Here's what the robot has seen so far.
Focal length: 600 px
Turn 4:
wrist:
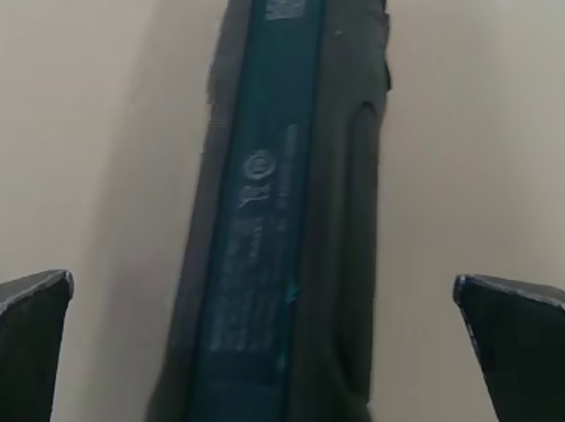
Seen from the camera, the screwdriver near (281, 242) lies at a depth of 86 mm.
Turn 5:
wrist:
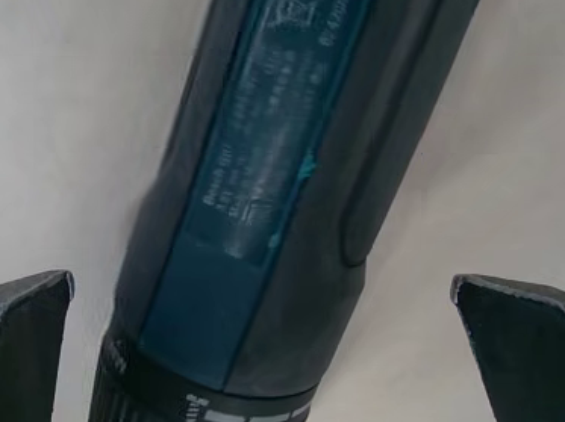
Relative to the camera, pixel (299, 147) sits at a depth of 80 mm.
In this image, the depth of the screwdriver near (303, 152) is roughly 81 mm.
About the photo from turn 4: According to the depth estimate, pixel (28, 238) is 128 mm from the camera.
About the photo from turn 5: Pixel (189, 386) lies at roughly 89 mm from the camera.
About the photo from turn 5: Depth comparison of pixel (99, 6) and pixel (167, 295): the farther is pixel (99, 6).
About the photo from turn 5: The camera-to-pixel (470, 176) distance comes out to 116 mm.
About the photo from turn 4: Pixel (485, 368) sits 97 mm from the camera.
